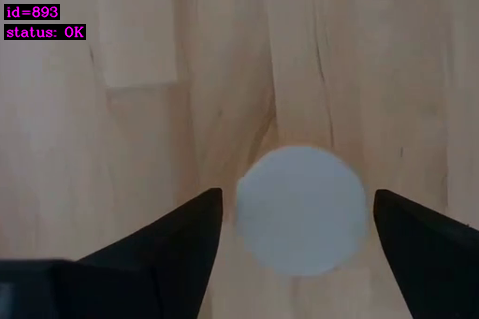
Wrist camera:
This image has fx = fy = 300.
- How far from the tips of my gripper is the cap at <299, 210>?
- about 0.005 m
